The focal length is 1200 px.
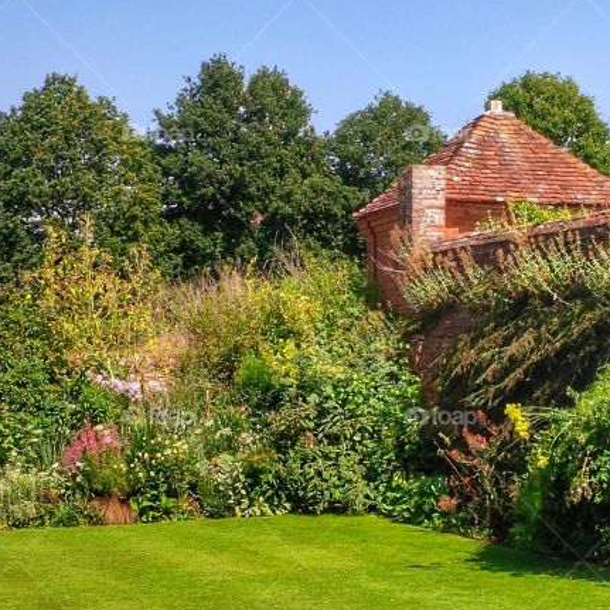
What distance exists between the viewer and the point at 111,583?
10454 millimetres

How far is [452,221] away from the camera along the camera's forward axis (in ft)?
63.8

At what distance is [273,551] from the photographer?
1199cm

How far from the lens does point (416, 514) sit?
14.1 meters

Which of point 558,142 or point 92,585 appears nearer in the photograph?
point 92,585

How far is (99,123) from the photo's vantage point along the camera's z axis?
52.8 m

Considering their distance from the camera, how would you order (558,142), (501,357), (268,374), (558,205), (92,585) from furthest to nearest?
1. (558,142)
2. (558,205)
3. (268,374)
4. (501,357)
5. (92,585)

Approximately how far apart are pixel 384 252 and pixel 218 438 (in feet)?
19.8

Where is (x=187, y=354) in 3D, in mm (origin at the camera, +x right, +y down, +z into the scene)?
(-2049, 884, 21357)

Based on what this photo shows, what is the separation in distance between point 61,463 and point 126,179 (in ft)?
124

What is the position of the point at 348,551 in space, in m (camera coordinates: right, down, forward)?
(0.43, 2.45, 11.80)

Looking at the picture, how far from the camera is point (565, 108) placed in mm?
50310

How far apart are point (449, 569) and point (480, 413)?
10.3 ft

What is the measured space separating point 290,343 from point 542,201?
17.4ft

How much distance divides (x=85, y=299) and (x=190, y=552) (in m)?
13.1

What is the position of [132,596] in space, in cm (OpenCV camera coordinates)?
(-141, 238, 981)

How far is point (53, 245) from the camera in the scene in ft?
86.8

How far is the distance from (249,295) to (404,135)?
41491 mm

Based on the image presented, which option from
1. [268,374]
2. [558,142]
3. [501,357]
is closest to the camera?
[501,357]

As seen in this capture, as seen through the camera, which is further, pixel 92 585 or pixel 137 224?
pixel 137 224

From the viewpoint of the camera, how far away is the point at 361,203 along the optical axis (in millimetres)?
57164

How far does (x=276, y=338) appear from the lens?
19301 mm
